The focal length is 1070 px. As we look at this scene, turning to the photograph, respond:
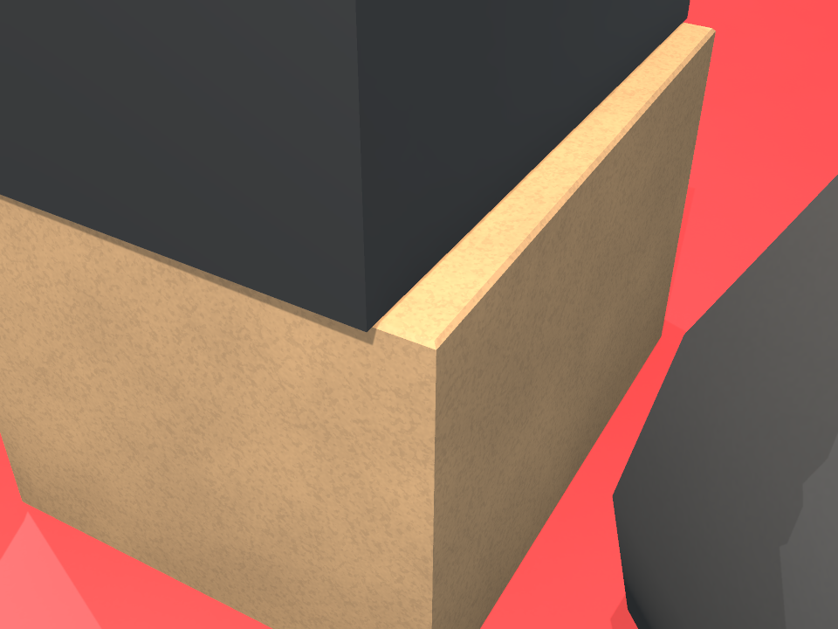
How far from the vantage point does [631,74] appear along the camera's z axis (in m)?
0.22

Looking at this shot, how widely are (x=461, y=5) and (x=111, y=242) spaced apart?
72 mm

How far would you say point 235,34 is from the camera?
0.14 meters

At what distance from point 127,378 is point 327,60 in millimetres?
91

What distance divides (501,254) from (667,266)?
0.12 m

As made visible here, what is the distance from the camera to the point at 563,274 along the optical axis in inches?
7.75

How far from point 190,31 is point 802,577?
3.89 inches

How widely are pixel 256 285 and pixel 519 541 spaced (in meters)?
0.10

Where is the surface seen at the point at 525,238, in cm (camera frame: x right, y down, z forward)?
(1.7, -1.2, 17.4)

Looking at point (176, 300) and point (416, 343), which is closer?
point (416, 343)

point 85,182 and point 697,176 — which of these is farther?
point 697,176

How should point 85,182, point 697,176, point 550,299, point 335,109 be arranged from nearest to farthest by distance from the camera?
point 335,109, point 85,182, point 550,299, point 697,176

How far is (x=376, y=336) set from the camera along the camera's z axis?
0.516ft

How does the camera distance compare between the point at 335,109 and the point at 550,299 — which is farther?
the point at 550,299

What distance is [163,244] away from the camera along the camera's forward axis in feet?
0.55

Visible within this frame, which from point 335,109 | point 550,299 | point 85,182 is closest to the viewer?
point 335,109

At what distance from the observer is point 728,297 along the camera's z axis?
0.356 feet

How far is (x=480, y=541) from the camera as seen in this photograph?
20.2cm

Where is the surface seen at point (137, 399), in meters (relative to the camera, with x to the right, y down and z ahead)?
(-0.053, 0.016, 0.200)

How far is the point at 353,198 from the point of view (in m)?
0.14

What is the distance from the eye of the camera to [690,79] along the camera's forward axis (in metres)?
0.24

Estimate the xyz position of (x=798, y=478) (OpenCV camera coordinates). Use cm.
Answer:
(3.4, 1.5, 9.5)

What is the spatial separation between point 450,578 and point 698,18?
0.37 m
